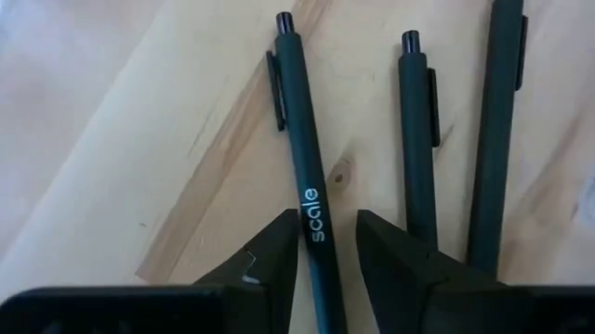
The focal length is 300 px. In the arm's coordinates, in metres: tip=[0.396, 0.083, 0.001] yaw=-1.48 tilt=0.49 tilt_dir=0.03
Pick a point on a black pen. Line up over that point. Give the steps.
Black pen: pixel (420, 125)
Spot straight below the gripper: (327, 222)
Error right in the picture: about 0.030 m
Error up in the picture: about 0.032 m
Picture right, in the arm's axes = (cos(yaw), sin(yaw)) = (cos(-1.48), sin(-1.48)) = (0.091, -0.996)
Picture up, in the arm's axes = (-sin(yaw), cos(yaw)) = (0.996, 0.091)
Move = error right * picture right + error up * picture up = 0.030 * (0.091, -0.996) + 0.032 * (0.996, 0.091) = (0.035, -0.027) m
New position = tip + move = (0.396, 0.083) + (0.035, -0.027) = (0.431, 0.056) m
Length of the move = sqrt(0.035^2 + (-0.027)^2) = 0.044 m
Lined up already (within 0.02 m)? 0.044 >= 0.02, so no
